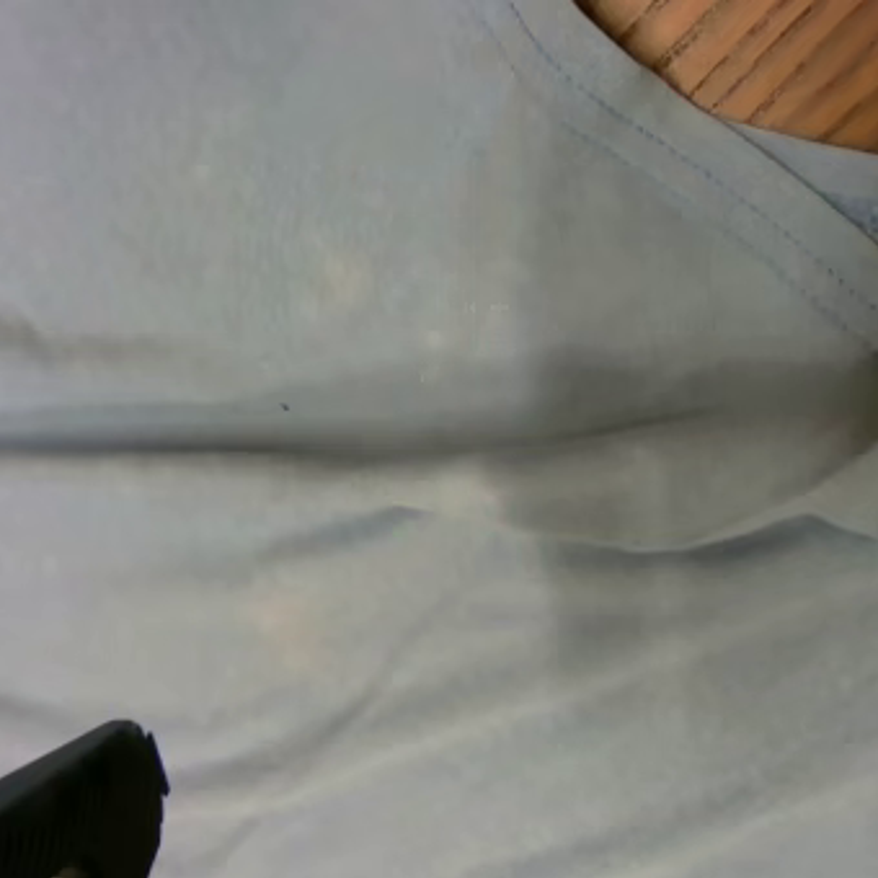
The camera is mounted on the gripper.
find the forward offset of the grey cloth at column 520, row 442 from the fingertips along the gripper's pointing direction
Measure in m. 0.106 metres
